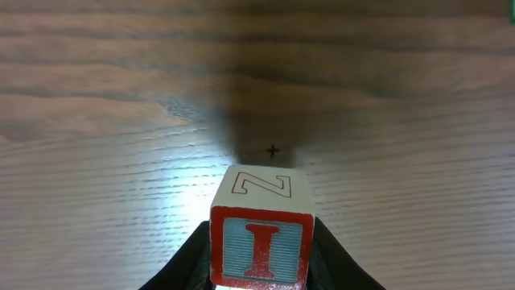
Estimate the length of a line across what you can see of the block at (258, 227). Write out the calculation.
Real span ≈ 2.9 cm
Edges: (210, 224), (313, 232)
Span in the image = √((313 - 210)² + (232 - 224)²) = 103 px
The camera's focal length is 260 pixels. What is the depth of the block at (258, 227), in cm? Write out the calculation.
Distance from the camera = focal length × real span / span in the image = 260 × 2.9 / 103 = 7.3 cm
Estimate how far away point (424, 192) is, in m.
0.132
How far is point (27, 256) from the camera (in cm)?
14.4
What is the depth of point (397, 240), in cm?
14.0
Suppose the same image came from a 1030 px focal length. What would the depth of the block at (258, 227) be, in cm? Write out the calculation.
Distance from the camera = focal length × real span / span in the image = 1030 × 2.9 / 103 = 29.0 cm
